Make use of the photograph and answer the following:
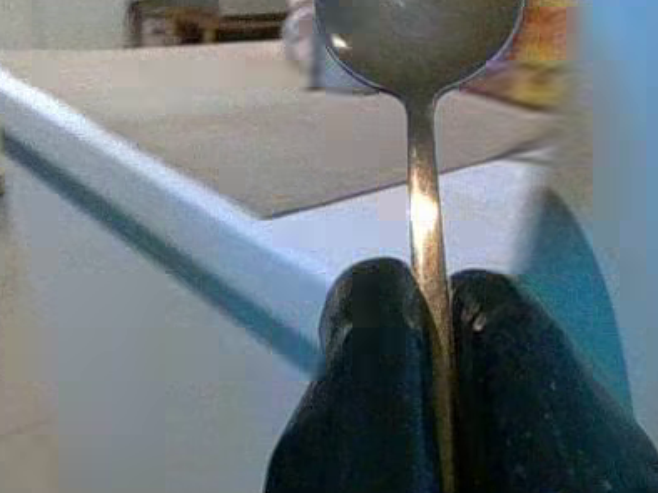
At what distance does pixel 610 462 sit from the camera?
5.9 cm

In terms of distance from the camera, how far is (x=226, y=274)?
1.261 feet

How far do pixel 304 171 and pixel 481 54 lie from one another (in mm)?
288

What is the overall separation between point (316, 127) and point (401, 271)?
0.423 m

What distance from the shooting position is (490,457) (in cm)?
6.3

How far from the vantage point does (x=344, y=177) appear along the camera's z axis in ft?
1.339

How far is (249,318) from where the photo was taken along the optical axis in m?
0.388

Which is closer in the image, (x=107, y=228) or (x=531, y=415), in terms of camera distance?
(x=531, y=415)

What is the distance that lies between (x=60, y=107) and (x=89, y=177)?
0.058m

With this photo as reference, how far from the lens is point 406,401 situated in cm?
6.4

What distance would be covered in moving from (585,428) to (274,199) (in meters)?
0.316

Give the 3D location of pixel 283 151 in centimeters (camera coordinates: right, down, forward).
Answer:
(-3.0, -6.2, 44.7)

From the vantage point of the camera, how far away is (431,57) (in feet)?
0.423

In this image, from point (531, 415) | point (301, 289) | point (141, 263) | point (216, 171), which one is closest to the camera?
point (531, 415)

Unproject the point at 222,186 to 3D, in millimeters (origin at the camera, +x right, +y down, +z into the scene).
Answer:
(-58, -33, 382)

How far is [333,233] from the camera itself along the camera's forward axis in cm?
33.6

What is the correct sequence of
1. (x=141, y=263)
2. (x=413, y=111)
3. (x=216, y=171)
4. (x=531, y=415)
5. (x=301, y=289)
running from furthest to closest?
(x=141, y=263), (x=216, y=171), (x=301, y=289), (x=413, y=111), (x=531, y=415)

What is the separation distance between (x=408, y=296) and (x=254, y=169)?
13.14 inches

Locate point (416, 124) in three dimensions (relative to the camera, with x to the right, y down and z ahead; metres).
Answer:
(0.017, -0.023, 0.127)

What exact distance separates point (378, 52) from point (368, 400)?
8.5 centimetres

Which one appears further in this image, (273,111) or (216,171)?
(273,111)

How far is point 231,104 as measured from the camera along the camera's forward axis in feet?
1.786

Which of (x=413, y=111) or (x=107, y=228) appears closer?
(x=413, y=111)
